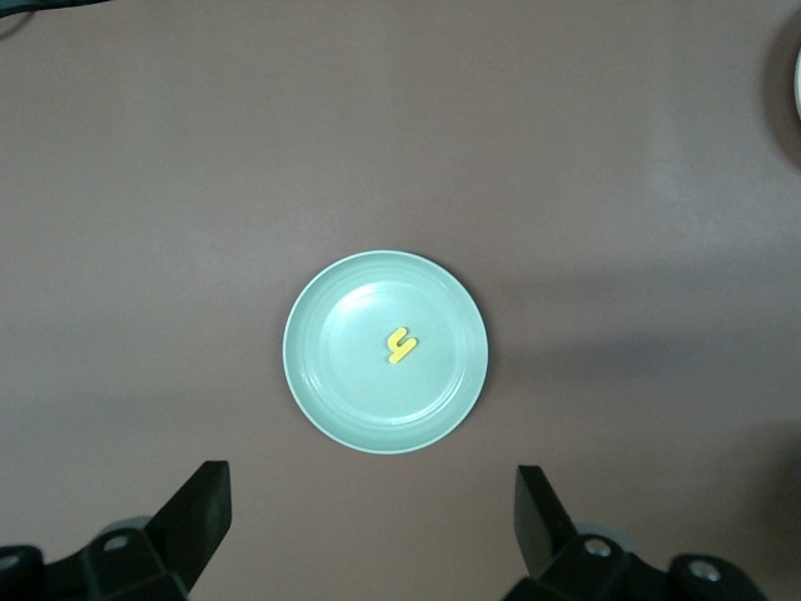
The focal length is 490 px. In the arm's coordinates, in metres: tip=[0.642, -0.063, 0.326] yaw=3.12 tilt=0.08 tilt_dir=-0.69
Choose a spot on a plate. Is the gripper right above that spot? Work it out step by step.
Plate: at (388, 356)
Going straight down, the gripper lands at: (413, 354)
Gap right in the picture: about -0.026 m
Gap up in the picture: about -0.002 m
Picture right, in the arm's axes = (cos(yaw), sin(yaw)) = (cos(3.12), sin(3.12)) = (-1.000, 0.022)
Picture up, in the arm's axes = (-sin(yaw), cos(yaw)) = (-0.022, -1.000)
Move = gap right * picture right + gap up * picture up = -0.026 * (-1.000, 0.022) + (-0.002) * (-0.022, -1.000) = (0.026, 0.001) m
New position = tip + move = (0.642, -0.063) + (0.026, 0.001) = (0.668, -0.062) m
Distance to move = sqrt(0.026^2 + 0.001^2) = 0.026 m
Lined up (within 0.02 m)? 0.026 >= 0.02, so no
